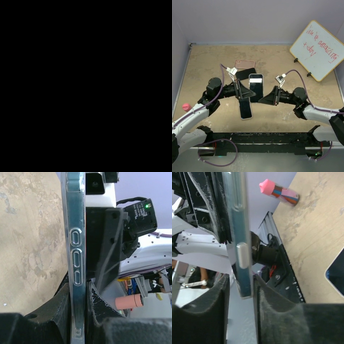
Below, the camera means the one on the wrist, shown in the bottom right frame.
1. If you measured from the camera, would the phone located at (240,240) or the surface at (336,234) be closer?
phone located at (240,240)
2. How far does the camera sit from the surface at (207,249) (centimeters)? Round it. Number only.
47
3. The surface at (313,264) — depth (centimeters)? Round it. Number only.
37
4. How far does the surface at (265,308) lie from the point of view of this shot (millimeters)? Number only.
73
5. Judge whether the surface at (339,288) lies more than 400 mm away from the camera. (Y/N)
N
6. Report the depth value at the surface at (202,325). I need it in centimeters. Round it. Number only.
5
